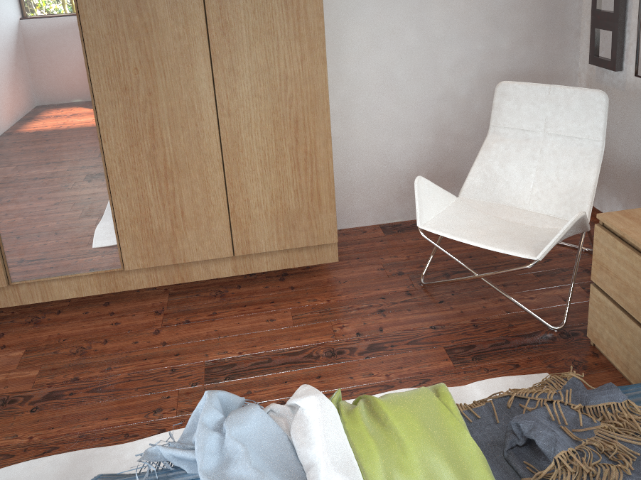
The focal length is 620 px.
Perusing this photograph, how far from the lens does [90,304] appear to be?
2.81 meters

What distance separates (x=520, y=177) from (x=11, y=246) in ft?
6.96

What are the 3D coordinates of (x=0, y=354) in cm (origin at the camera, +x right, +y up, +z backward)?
(-123, -43, -253)

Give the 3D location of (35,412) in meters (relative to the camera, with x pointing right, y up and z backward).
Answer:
(-0.95, -0.56, -2.22)

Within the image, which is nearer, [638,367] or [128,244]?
[638,367]

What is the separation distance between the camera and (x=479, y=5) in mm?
2903

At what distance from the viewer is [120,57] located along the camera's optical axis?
2210 mm

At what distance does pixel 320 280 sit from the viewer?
2849 mm

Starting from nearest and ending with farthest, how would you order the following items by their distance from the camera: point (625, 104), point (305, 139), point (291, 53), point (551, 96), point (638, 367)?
point (638, 367)
point (291, 53)
point (305, 139)
point (551, 96)
point (625, 104)

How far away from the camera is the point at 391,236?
10.5ft

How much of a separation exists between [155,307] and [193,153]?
2.42 feet

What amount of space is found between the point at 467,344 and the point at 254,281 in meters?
1.01

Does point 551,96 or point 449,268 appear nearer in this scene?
point 551,96

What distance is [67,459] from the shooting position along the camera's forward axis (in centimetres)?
200

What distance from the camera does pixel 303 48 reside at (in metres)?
2.29

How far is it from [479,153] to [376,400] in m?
1.60

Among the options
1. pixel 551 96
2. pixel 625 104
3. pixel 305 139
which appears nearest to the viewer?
pixel 305 139

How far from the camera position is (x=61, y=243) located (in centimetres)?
250

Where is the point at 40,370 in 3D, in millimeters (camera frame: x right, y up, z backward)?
(-1030, -469, -2418)

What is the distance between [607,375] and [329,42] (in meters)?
1.82

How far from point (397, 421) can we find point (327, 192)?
1252 mm

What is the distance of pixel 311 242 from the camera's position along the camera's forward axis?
8.69 ft
